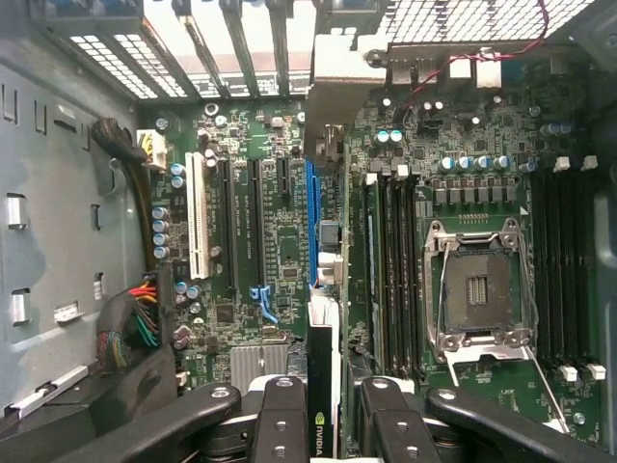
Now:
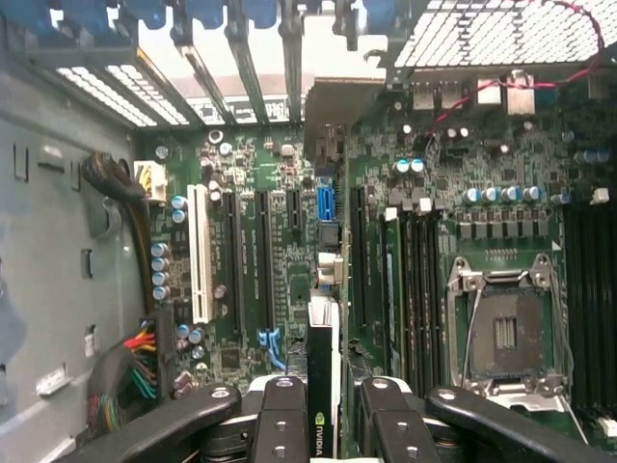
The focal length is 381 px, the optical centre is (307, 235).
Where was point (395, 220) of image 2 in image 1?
[375, 183]
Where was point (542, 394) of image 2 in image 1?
[509, 345]
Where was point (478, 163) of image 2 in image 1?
[453, 135]
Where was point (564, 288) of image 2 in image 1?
[531, 250]
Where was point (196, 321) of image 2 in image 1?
[193, 277]
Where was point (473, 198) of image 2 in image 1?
[448, 166]
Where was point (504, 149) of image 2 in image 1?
[475, 121]
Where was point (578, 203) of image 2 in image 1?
[543, 170]
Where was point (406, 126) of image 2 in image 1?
[386, 100]
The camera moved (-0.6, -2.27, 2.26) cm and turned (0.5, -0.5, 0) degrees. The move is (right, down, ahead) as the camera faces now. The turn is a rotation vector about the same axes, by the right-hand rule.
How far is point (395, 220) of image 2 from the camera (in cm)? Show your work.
Same point in image 1: (375, 183)
Lens distortion: small
With the camera's turn undone = (375, 183) rotated by (-0.5, 0.5, 0) degrees = (378, 186)
Shift in y = 186 − 220 = -34 px
Pixels from centre = 186 − 235 = -49 px
Depth = (focal length × move down − pixels from centre × move ahead) ÷ shift = (381 × (-2.27) − (-49) × 2.26) ÷ (-34) = (-864.87 − (-110.74)) ÷ (-34) = -754.13 ÷ (-34) = 22.2 cm
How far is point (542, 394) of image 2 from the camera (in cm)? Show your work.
Same point in image 1: (509, 345)
Lens distortion: small
With the camera's turn undone = (509, 345) rotated by (-0.5, 0.5, 0) degrees = (514, 349)
Shift in y = 349 − 394 = -45 px
Pixels from centre = 349 − 235 = 114 px
Depth = (focal length × move down − pixels from centre × move ahead) ÷ shift = (381 × (-2.27) − 114 × 2.26) ÷ (-45) = (-864.87 − 257.64) ÷ (-45) = -1122.51 ÷ (-45) = 24.9 cm
